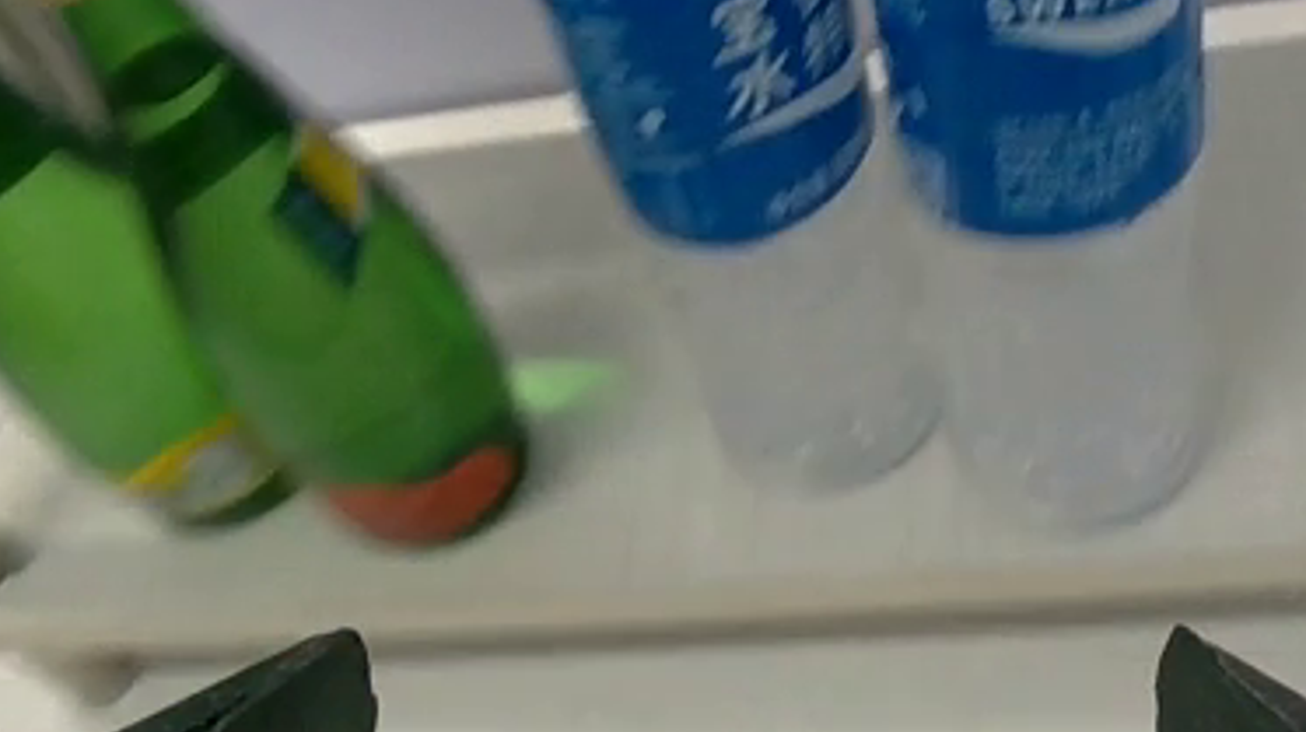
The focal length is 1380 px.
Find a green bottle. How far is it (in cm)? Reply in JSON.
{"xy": [330, 309], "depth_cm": 32.3}
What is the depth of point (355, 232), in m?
0.319
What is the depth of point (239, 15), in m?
0.598
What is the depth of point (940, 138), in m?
0.261
